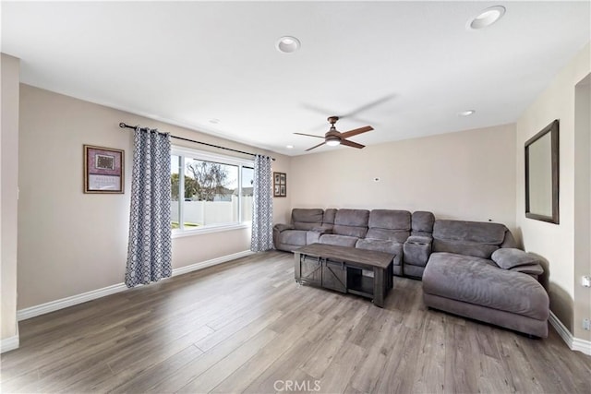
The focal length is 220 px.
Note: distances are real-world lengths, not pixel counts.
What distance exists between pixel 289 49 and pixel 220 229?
11.4 feet

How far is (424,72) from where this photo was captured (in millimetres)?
2096

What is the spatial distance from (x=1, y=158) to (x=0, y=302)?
1.20 metres

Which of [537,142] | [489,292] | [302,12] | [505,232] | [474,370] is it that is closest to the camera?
[302,12]

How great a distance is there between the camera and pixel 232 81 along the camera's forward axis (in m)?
2.29

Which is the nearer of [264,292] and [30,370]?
[30,370]

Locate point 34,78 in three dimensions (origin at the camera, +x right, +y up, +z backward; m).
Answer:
(-2.65, 1.20, -2.26)

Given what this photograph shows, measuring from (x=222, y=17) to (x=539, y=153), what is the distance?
3650mm

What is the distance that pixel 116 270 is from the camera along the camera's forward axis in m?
3.01

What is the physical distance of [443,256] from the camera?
2.84m

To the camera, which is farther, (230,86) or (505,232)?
(505,232)

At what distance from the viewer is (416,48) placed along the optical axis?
1761 mm

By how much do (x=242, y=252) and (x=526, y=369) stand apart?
169 inches

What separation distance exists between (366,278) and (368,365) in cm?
167

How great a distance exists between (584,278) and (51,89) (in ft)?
18.1

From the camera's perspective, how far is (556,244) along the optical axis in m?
2.22

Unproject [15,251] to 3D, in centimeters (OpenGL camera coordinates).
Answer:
(-242, -47, -191)

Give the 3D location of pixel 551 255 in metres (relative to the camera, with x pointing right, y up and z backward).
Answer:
(2.67, -0.61, -2.31)

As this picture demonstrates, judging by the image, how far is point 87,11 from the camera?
4.70 ft

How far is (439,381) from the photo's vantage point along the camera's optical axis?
157 cm

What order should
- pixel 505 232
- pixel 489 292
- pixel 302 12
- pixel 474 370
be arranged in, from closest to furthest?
pixel 302 12 → pixel 474 370 → pixel 489 292 → pixel 505 232

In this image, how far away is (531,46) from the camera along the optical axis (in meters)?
1.74

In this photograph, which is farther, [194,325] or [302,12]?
[194,325]
